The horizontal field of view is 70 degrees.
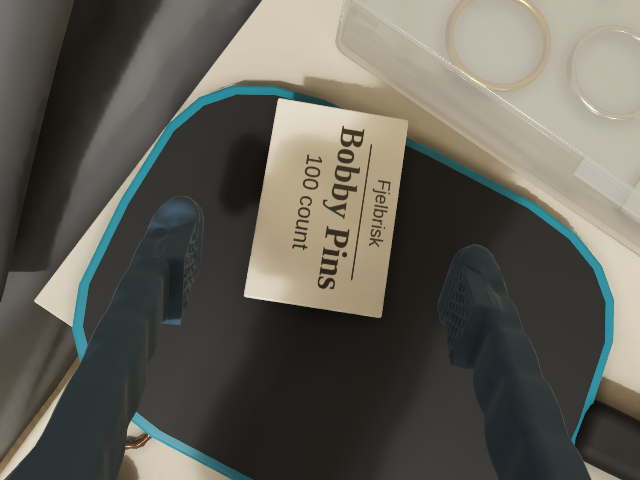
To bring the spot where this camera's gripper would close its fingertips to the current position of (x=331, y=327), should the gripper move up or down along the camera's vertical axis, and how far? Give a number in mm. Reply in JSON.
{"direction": "down", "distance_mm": 37}

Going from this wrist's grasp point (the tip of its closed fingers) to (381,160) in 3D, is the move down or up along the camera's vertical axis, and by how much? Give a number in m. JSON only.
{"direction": "up", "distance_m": 0.043}

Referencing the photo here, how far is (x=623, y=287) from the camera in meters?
0.268

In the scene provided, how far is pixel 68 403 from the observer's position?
0.276ft

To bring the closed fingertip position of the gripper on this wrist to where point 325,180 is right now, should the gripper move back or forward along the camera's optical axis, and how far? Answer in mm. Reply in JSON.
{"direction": "forward", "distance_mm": 24}

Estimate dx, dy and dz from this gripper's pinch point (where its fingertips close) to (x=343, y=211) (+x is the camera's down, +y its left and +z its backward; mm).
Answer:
(-20, -8, -23)

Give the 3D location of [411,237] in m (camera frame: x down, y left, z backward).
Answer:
(-0.001, -0.048, -0.240)

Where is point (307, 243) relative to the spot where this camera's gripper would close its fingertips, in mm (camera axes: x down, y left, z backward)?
(-6, 8, -21)

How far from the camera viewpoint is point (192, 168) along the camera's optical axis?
23.8cm

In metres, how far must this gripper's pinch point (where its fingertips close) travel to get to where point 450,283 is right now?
0.048

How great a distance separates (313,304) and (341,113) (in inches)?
3.39

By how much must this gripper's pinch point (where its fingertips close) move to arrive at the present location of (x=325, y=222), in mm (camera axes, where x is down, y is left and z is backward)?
(-15, 0, -22)

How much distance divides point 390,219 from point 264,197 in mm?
56

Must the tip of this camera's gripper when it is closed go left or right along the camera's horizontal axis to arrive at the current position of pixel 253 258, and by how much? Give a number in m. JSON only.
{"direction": "left", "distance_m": 0.031}

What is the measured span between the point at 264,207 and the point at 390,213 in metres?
0.055

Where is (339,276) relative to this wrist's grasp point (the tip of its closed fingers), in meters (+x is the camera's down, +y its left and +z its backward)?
(0.008, -0.006, -0.020)

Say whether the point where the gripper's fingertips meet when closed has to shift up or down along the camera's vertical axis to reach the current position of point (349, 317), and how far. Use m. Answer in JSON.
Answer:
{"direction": "down", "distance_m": 0.032}

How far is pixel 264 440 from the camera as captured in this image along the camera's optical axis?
0.225m

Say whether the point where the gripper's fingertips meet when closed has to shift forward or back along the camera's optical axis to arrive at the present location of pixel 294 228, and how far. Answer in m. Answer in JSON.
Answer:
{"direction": "forward", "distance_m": 0.021}

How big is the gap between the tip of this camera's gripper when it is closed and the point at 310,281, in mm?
22
